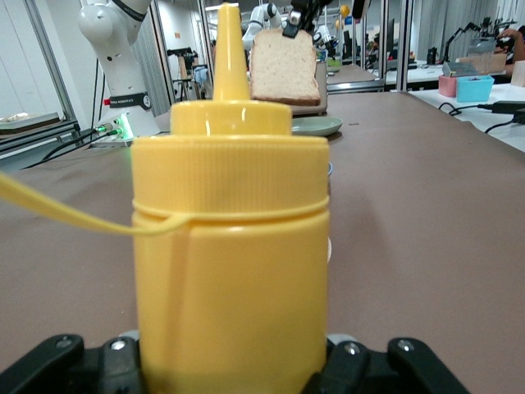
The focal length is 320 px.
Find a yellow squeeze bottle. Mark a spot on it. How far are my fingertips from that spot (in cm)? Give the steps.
Where the fingertips would meet: pixel (243, 314), depth ≈ 16.4 cm
Yellow squeeze bottle: pixel (232, 283), depth ≈ 7.2 cm
Ahead = object depth − fingertip depth = 7.2 − 16.4 = -9.2 cm
Right of the fingertips ≈ 0.4 cm
Down from the fingertips ≈ -4.1 cm
Distance = √(ahead² + right² + down²) = √((-9.2)² + 0.4² + (-4.1)²) = 10.1 cm
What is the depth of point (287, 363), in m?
0.083
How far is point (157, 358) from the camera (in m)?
0.084
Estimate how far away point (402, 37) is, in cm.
142.4
